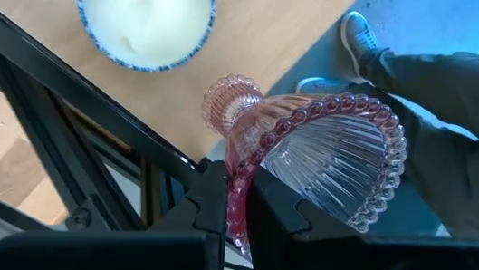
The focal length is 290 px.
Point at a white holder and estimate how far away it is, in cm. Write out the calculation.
Pixel: (145, 8)
Edges: (80, 14), (215, 14)
Size in pixels = 215 - 80 = 135 px
True size ≈ 5.8 cm
Distance from the camera = focal length * true size / size in pixels = 290 * 5.8 / 135 = 12.5 cm
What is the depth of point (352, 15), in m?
1.234
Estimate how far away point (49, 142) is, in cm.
15.9
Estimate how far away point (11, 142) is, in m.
0.313
